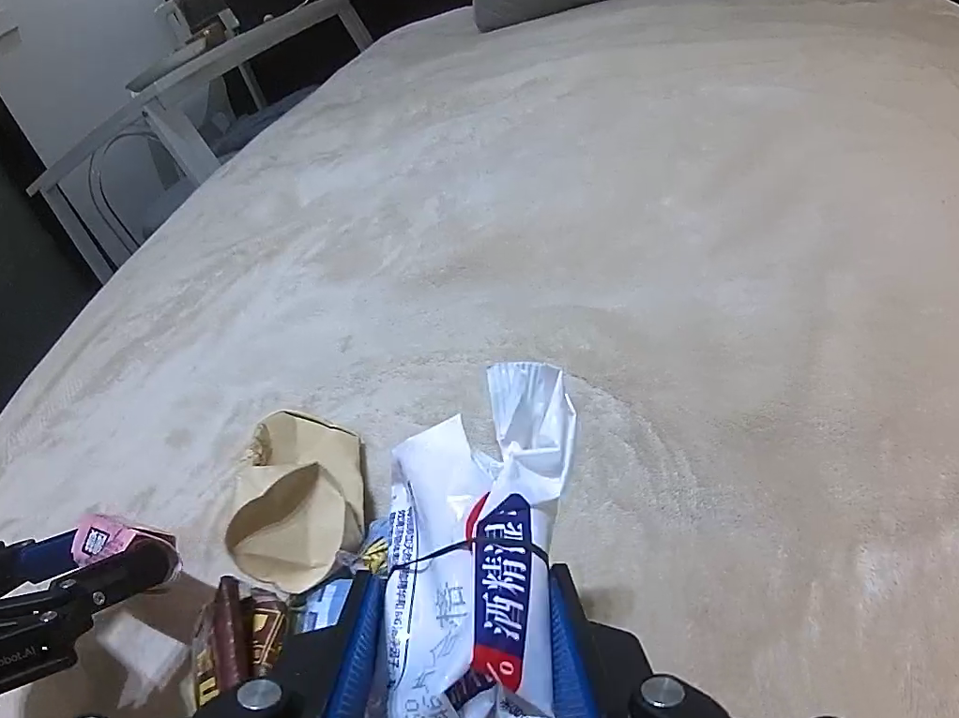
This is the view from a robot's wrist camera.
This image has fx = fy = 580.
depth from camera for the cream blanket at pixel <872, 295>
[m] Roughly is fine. It's about 0.21 m away.
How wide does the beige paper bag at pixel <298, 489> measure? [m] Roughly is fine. Around 0.05 m across.
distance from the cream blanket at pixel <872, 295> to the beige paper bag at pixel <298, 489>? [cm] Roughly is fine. Somewhere around 27 cm.
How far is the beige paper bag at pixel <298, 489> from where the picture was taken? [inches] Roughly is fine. Around 9 in.
